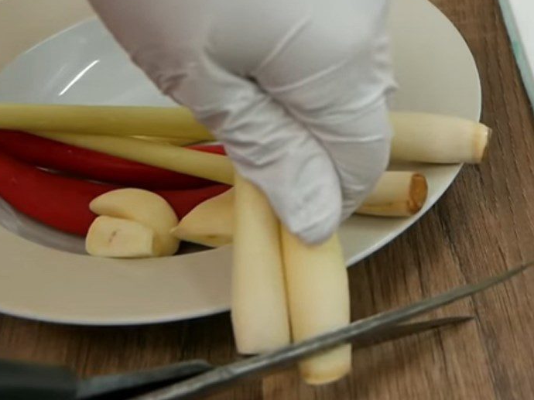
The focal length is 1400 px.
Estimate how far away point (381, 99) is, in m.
0.47
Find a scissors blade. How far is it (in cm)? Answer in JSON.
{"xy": [409, 329], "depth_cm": 49.0}
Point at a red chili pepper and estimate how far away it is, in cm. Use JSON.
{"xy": [86, 161], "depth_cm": 58.3}
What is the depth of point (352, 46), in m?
0.46
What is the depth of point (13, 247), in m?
0.54
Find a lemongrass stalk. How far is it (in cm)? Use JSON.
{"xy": [155, 155], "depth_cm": 56.4}
